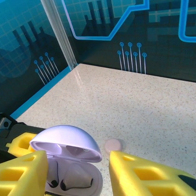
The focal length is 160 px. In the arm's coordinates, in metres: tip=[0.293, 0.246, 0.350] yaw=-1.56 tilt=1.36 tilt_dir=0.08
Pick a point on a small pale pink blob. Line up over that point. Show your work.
Small pale pink blob: at (113, 145)
Where the gripper would land: (87, 175)
Error right in the picture ≈ 0.004 m
Error up in the picture ≈ 0.215 m
Picture right, in the arm's axes = (cos(yaw), sin(yaw)) = (cos(-1.56), sin(-1.56)) = (0.011, -1.000)
Picture up, in the arm's axes = (-sin(yaw), cos(yaw)) = (1.000, 0.011)
Move = error right × picture right + error up × picture up = 0.004 × (0.011, -1.000) + 0.215 × (1.000, 0.011) = (0.215, -0.002) m
New position = tip + move = (0.293, 0.246) + (0.215, -0.002) = (0.508, 0.244) m
Distance to move = √(0.215² + (-0.002)²) = 0.215 m
Lined up already (within 0.02 m)? 0.215 ≥ 0.02, so no
